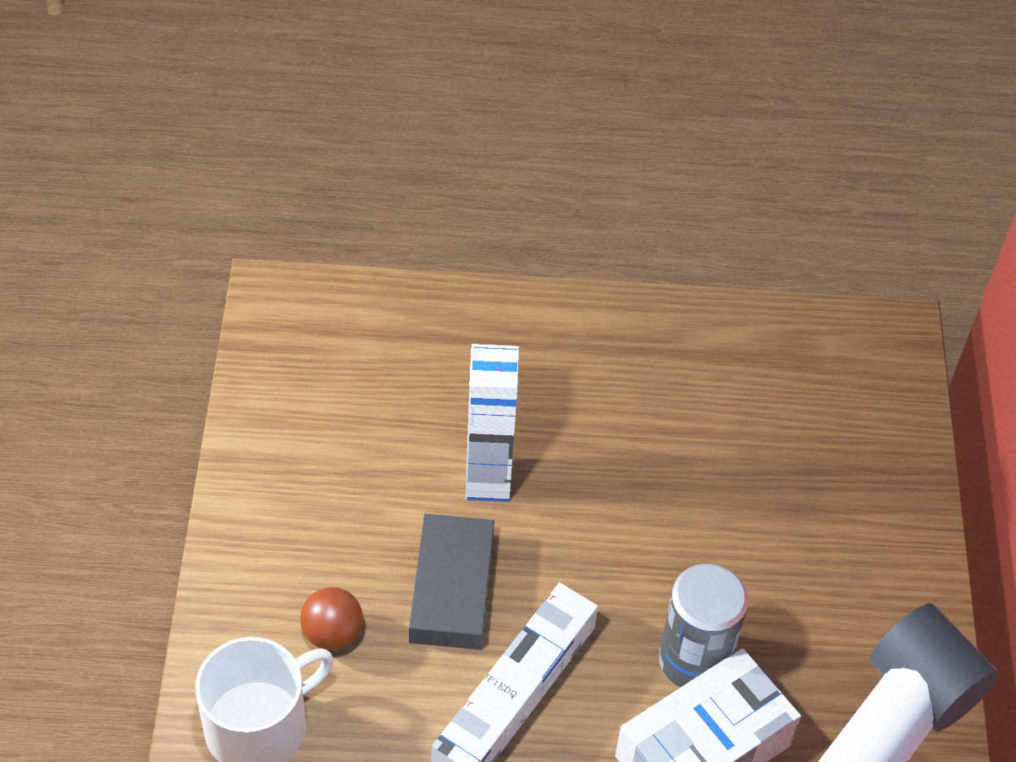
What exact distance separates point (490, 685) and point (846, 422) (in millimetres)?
480

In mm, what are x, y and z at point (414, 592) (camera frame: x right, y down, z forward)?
(-85, 193, 1751)

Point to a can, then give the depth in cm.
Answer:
(702, 621), 163.8 cm

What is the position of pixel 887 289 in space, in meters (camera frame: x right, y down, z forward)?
(0.612, -0.148, 3.093)

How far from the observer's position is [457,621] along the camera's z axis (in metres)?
1.735

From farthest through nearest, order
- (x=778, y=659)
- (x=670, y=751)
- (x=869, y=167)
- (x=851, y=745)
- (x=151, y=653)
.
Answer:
(x=869, y=167) > (x=151, y=653) > (x=778, y=659) > (x=670, y=751) > (x=851, y=745)

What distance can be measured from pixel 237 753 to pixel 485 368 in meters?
0.397

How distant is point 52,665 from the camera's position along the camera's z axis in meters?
2.640

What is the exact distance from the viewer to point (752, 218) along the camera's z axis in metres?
3.171

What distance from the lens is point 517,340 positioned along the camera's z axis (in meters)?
1.962

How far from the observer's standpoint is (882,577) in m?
1.813

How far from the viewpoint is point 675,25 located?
11.265 feet

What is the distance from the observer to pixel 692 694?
5.462ft

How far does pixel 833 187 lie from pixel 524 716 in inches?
67.86

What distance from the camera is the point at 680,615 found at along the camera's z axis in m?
1.647

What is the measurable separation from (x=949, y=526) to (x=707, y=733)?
36.6cm

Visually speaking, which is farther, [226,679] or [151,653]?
[151,653]

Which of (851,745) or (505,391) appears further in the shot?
(505,391)
